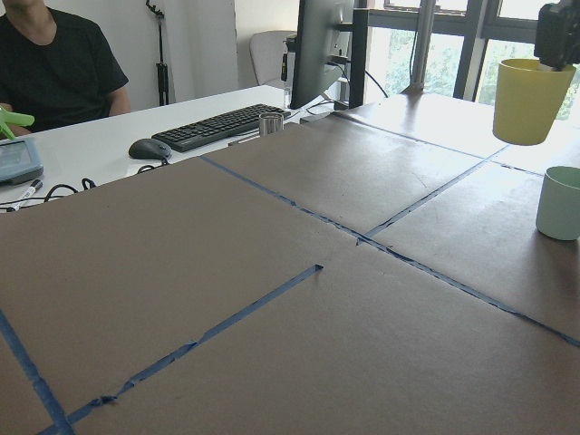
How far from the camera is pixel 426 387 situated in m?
0.367

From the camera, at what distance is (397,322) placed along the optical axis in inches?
17.14

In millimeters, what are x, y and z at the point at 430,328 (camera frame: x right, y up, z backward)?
(143, -110, -428)

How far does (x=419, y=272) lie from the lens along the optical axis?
50.8cm

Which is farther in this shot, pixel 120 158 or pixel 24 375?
pixel 120 158

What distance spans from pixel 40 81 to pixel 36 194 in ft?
2.403

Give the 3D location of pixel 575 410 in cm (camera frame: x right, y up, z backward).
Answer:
(23.7, -15.8, -34.8)

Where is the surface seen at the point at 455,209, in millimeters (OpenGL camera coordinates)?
(252, 16, -643)

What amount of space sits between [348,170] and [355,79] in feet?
1.458

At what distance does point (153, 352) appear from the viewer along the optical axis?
398mm

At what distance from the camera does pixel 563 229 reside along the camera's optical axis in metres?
0.560

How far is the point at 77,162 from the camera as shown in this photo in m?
0.987

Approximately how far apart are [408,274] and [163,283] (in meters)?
0.288

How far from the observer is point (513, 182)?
72.9 centimetres

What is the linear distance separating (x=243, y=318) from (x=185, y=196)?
11.77 inches

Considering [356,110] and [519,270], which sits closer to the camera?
[519,270]

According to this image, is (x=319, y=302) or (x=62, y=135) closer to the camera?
(x=319, y=302)

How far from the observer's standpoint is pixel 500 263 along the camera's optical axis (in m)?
0.526

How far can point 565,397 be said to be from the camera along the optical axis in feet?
1.177

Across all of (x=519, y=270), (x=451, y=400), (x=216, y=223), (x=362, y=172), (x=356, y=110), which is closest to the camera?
(x=451, y=400)

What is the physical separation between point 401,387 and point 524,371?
0.388ft

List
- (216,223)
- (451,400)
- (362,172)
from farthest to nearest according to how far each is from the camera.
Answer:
(362,172) > (216,223) > (451,400)

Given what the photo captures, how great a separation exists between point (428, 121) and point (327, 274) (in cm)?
67.3
